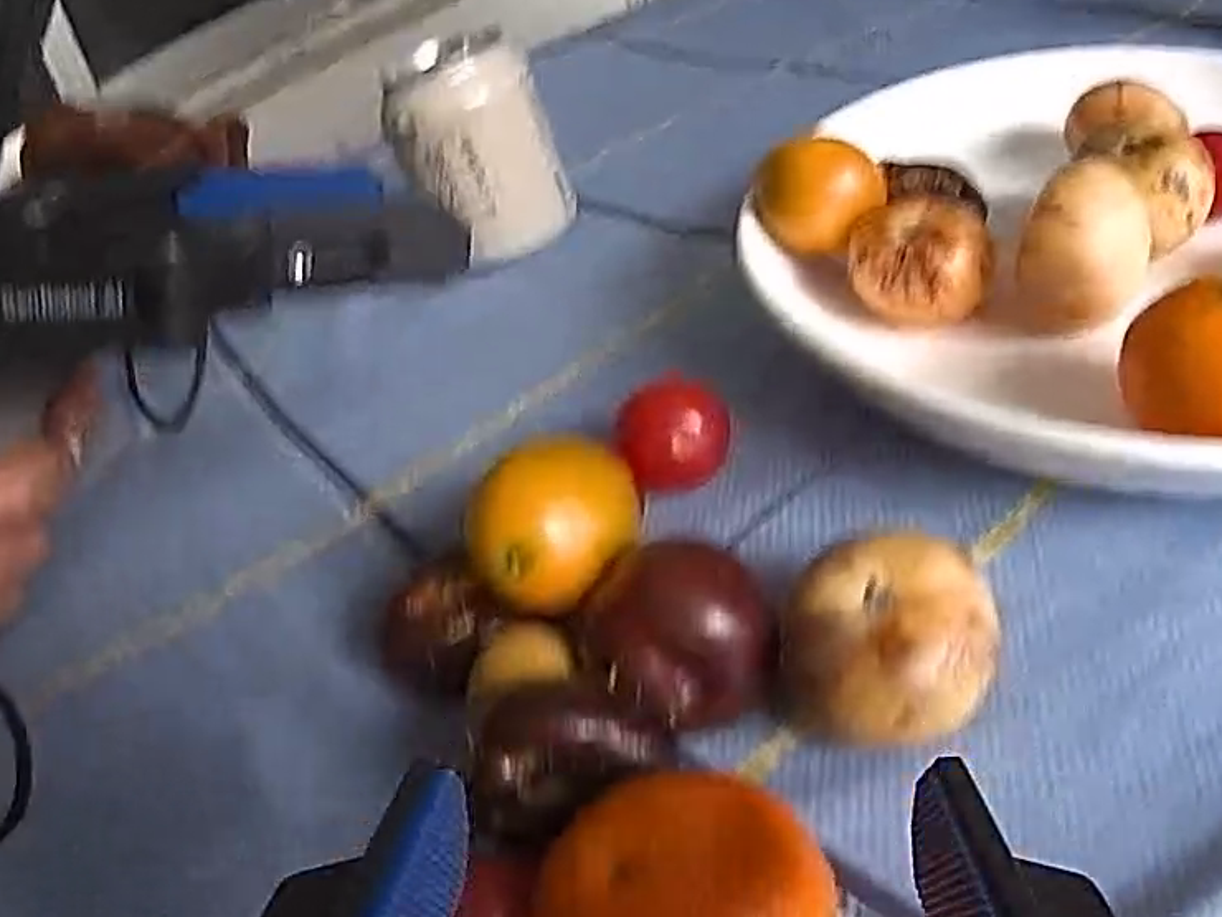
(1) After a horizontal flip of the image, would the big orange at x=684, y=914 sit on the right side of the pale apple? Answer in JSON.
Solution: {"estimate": "yes"}
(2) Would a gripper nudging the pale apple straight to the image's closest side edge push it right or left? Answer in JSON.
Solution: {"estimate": "right"}
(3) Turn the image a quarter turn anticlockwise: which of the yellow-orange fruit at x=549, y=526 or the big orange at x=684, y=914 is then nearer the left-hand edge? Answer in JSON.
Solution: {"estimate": "the yellow-orange fruit"}
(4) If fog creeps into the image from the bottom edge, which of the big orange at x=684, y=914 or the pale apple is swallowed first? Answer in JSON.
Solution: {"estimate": "the big orange"}
